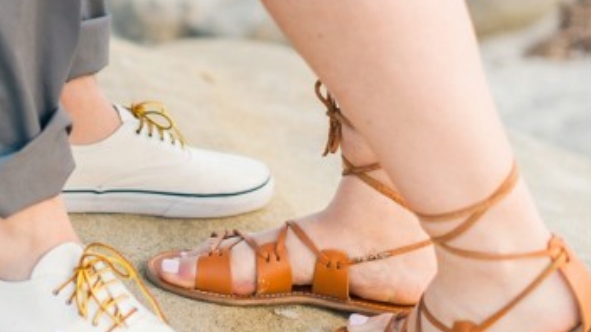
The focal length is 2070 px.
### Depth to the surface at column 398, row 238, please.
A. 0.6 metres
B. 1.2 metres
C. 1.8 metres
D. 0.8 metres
C

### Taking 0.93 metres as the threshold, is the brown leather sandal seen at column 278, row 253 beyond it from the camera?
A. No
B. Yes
B

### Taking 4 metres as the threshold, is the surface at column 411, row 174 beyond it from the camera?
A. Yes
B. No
B

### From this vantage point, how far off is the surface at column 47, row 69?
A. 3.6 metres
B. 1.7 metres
B

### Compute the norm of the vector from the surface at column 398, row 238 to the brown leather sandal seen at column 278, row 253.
0.1 metres

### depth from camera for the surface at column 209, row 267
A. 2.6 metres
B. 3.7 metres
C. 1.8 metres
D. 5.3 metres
C

